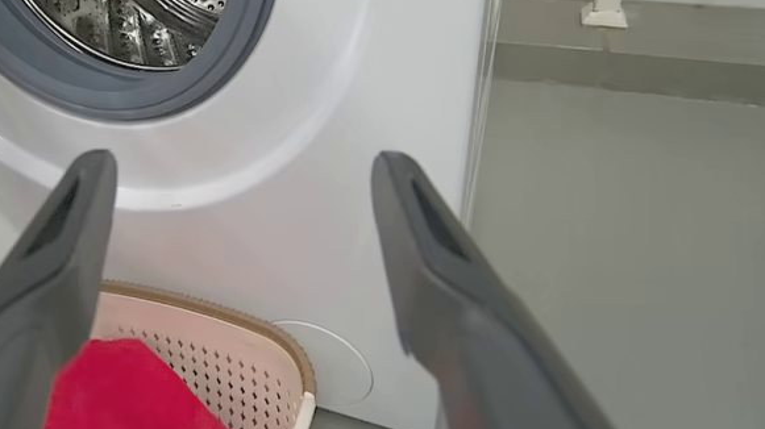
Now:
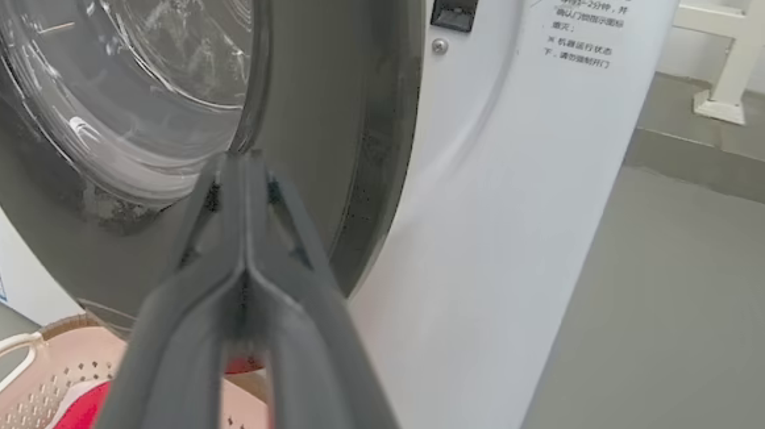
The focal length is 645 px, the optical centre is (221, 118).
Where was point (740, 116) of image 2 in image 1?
[623, 20]
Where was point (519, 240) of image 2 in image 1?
[415, 116]
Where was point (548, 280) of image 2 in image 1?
[445, 147]
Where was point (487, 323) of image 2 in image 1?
hidden
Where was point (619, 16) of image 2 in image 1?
out of view
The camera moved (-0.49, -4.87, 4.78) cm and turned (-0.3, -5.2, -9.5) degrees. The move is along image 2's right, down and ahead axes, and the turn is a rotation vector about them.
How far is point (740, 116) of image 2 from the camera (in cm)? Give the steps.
In image 1: (623, 20)
Lens distortion: too large to triangulate
Depth by eye ≈ 106.1 cm
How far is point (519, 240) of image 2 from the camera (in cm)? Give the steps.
In image 1: (415, 116)
Lens distortion: small
Without the rotation = (415, 116) rotated by (0.3, 5.2, 9.5) degrees = (478, 151)
Parallax in y = 151 - 240 = -89 px
Pixels from centre = 151 - 118 = 33 px
Depth = (focal length · move down - pixels from centre · move ahead) / parallax = (645 · (-4.87) - 33 · 4.78) / (-89) = (-3141.15 - 157.74) / (-89) = -3298.89 / (-89) = 37.1 cm
